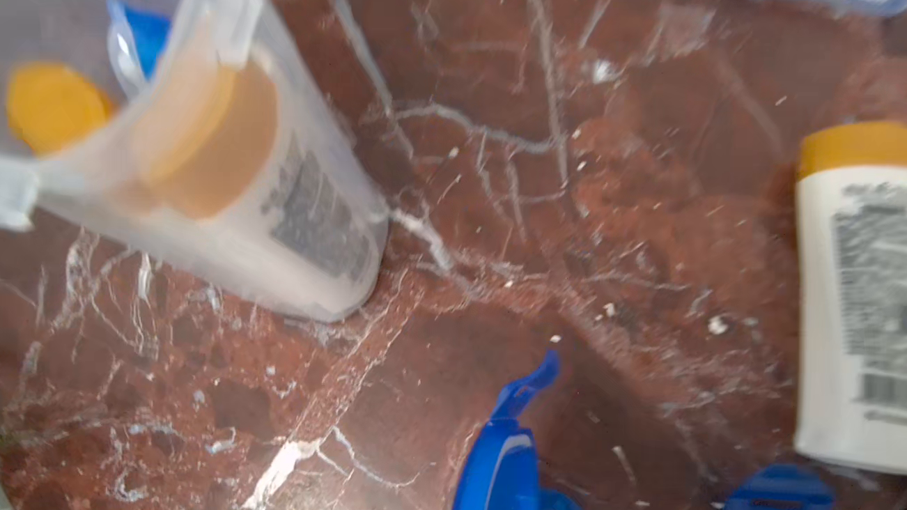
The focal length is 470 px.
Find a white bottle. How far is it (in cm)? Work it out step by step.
Pixel: (864, 178)
Edge pixels: (862, 467), (868, 122)
Span in the image = √((868 − 862)² + (467 − 122)²) = 345 px
True span ≈ 11.9 cm
Distance from the camera = focal length × true span / span in the image = 470 × 11.9 / 345 = 16.2 cm
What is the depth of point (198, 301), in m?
0.24
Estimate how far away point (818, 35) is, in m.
0.21
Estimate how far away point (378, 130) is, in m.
0.24
